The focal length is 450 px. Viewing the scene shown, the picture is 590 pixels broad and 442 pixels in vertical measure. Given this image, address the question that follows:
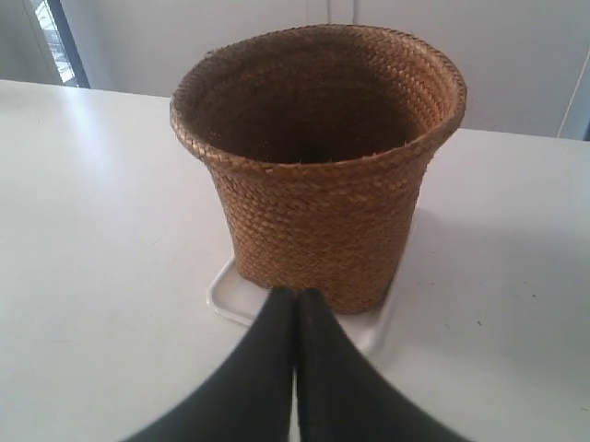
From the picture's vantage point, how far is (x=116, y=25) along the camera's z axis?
130.1cm

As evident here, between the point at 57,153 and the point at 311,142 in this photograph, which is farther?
the point at 57,153

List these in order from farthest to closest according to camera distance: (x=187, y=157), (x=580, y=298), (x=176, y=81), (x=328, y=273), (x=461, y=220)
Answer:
(x=176, y=81), (x=187, y=157), (x=461, y=220), (x=580, y=298), (x=328, y=273)

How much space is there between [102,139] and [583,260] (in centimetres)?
74.9

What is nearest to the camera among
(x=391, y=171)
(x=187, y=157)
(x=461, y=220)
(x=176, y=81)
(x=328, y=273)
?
(x=391, y=171)

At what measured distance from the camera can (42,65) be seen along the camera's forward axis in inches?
48.78

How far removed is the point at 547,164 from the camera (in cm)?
69.5

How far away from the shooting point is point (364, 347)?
45.6cm

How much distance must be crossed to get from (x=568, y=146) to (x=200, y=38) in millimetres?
932

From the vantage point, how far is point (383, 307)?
494 mm

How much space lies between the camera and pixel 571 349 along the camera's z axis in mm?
450

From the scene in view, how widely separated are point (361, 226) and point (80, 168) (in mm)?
538

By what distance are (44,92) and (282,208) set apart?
32.34 inches

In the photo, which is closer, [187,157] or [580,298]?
[580,298]

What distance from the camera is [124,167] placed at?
733 mm

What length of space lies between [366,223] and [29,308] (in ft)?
1.311

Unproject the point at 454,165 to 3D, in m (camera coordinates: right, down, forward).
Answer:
(0.248, -0.056, 0.702)

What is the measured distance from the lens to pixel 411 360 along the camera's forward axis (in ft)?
1.466

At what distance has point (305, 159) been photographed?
0.592m

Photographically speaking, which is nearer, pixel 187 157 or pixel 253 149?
pixel 253 149

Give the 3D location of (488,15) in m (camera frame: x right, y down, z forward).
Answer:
(0.429, -0.412, 1.014)

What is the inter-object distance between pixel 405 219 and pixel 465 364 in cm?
15.3

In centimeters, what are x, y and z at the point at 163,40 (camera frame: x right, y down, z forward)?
(-36.5, -45.3, 128.2)
